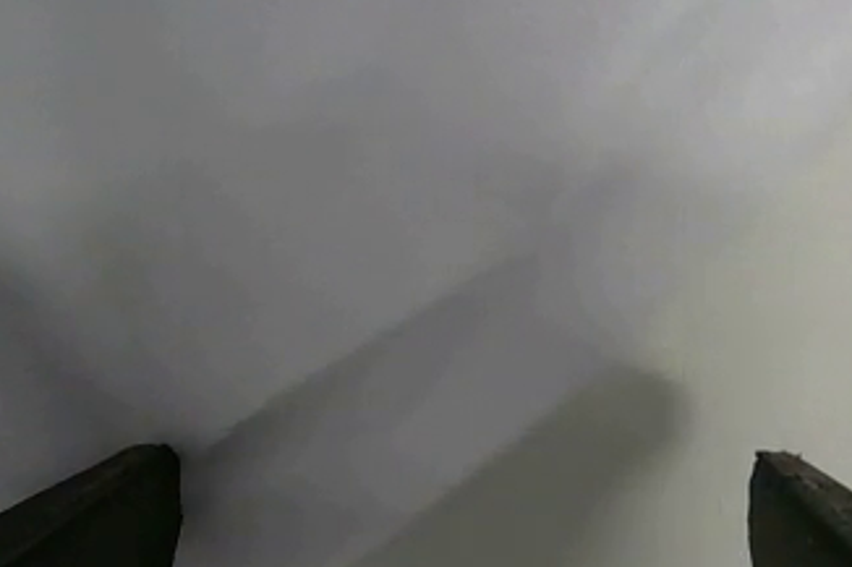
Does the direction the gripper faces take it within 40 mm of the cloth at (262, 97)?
nope

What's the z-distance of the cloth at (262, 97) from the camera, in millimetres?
130 mm

